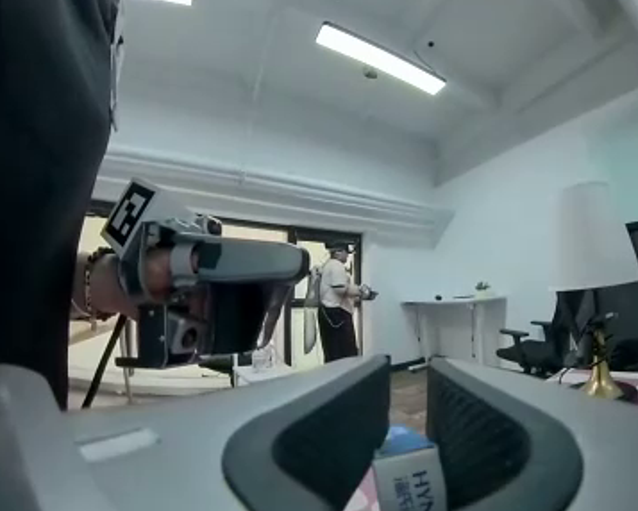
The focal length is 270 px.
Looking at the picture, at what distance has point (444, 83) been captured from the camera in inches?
75.31

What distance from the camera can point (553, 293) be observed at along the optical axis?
1.76 metres

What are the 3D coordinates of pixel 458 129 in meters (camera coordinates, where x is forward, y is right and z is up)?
(3.125, 1.846, 1.766)

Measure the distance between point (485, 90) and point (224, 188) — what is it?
3.14 m

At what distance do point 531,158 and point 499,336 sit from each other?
1918 millimetres

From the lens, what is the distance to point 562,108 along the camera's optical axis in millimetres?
1637

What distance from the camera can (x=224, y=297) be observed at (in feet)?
0.76

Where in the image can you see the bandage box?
(413, 497)

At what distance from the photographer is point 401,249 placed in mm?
3497

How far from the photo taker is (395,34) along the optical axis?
79.72 inches

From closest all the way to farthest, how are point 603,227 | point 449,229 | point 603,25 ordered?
point 603,227 < point 603,25 < point 449,229

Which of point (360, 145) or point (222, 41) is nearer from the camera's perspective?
point (222, 41)

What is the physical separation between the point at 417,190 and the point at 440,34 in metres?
2.02

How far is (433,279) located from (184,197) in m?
3.21

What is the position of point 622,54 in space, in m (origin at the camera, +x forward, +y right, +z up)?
(0.948, 2.445, 1.759)

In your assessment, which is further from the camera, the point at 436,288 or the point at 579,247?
the point at 436,288

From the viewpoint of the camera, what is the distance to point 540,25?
4.795 feet

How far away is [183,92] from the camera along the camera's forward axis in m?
2.85
